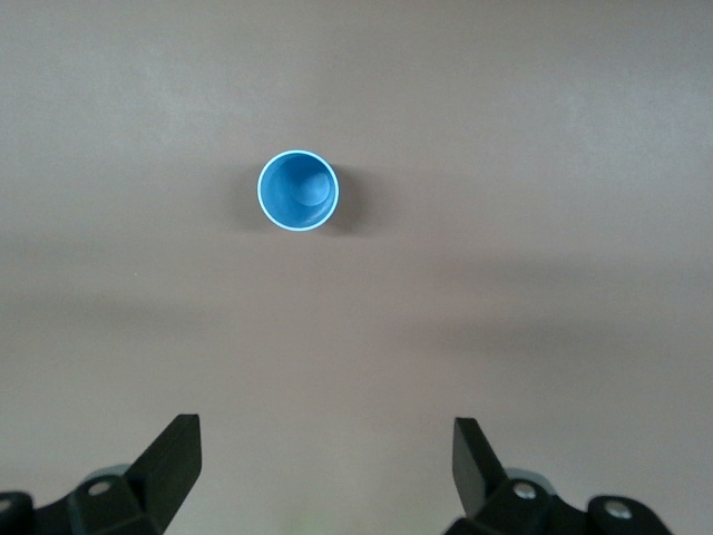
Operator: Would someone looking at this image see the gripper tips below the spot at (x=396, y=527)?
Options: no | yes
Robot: no
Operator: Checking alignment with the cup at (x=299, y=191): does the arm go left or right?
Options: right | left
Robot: left
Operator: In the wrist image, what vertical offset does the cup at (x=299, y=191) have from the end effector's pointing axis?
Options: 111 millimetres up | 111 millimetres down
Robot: 111 millimetres up
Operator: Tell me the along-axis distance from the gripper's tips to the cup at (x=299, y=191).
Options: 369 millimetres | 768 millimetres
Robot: 369 millimetres
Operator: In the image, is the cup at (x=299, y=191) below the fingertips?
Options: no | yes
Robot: no
